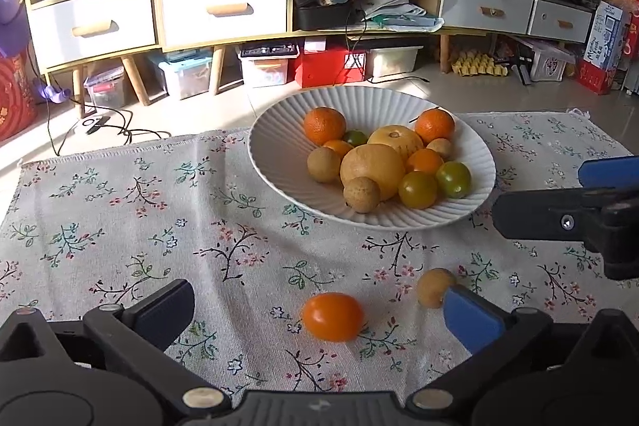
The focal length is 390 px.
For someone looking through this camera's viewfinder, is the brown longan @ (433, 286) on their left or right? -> right
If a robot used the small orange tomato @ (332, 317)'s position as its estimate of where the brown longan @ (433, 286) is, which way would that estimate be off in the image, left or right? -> left
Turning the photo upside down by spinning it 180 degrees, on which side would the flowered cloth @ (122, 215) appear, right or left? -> right
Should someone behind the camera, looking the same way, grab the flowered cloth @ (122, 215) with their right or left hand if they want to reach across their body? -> right
